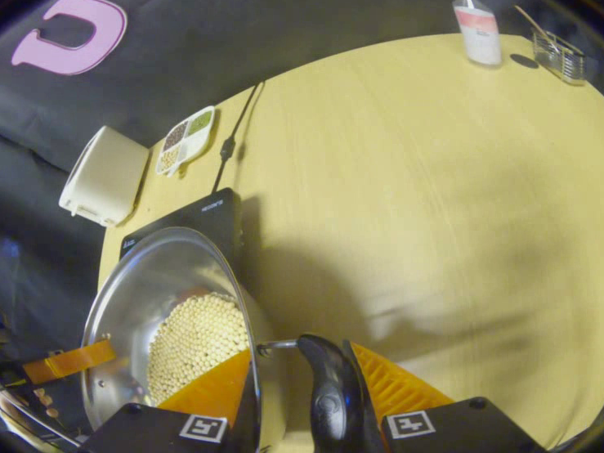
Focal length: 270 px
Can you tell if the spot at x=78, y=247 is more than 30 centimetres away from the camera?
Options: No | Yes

Yes

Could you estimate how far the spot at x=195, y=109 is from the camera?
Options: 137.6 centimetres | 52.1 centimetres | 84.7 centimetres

52.1 centimetres

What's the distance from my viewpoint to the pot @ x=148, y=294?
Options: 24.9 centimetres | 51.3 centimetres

24.9 centimetres

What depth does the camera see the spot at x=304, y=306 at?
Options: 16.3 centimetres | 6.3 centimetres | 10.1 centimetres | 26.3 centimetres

26.3 centimetres

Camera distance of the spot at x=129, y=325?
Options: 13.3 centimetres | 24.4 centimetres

24.4 centimetres

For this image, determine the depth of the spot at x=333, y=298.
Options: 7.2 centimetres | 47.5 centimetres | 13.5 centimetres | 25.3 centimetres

25.3 centimetres

